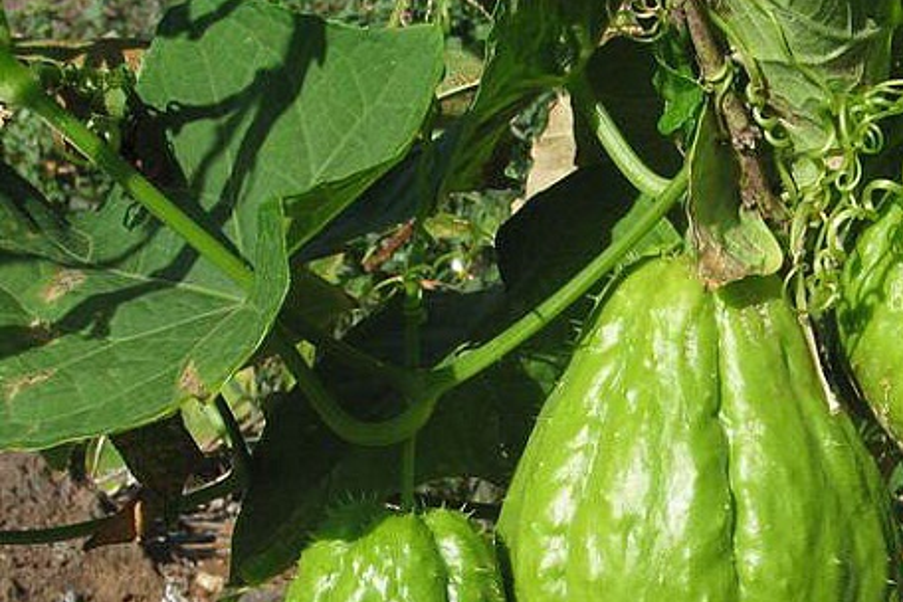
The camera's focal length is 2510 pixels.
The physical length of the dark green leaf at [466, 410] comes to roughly 17.4 centimetres.
